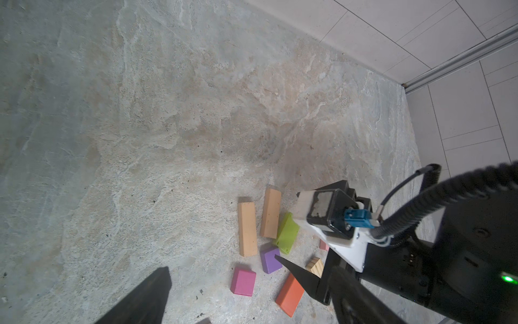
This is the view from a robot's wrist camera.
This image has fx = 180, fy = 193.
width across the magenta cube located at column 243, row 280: 3.3 centimetres
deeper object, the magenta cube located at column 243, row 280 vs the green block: the green block
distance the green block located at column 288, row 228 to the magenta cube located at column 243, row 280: 10.8 centimetres
